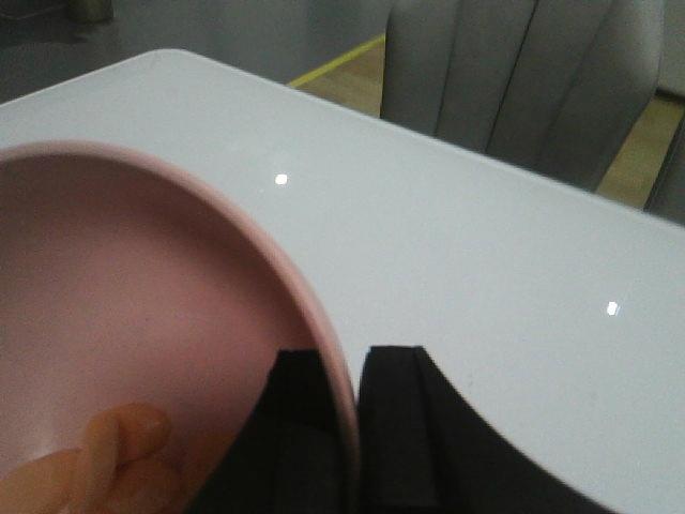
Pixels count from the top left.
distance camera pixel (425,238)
about 50.3 centimetres
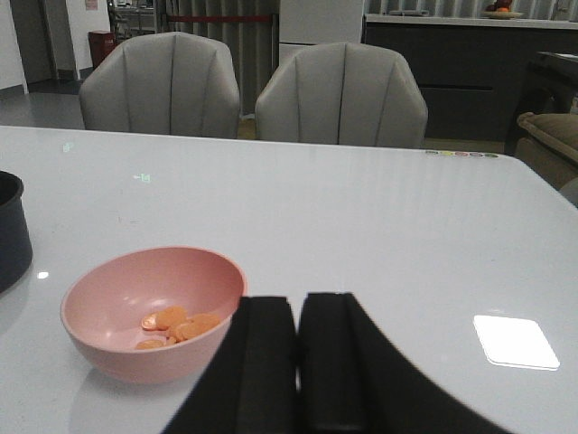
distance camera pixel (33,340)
about 37.1 centimetres
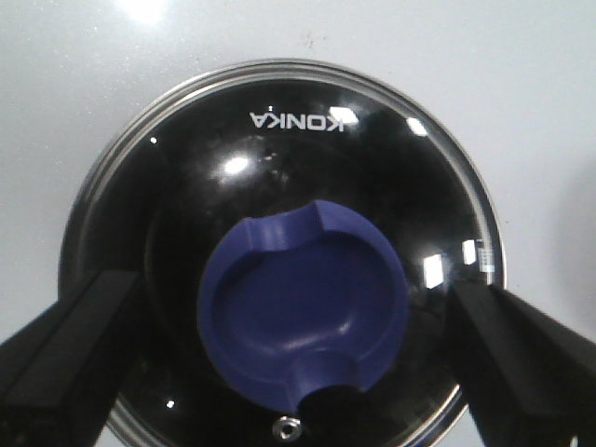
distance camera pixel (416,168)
about 18.4 centimetres
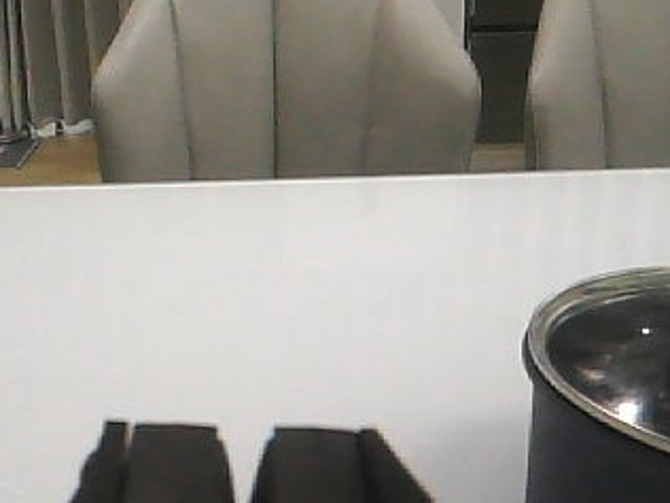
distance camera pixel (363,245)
about 75.9 centimetres
